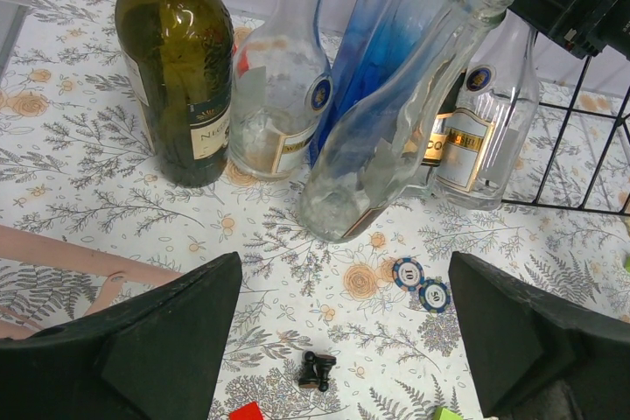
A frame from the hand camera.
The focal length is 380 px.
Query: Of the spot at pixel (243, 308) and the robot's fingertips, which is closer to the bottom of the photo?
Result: the spot at pixel (243, 308)
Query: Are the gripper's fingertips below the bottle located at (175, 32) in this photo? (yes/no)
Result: yes
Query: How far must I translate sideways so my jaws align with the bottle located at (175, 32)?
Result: 10.9 cm to the left
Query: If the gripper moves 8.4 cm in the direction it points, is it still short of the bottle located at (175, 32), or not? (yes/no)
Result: yes
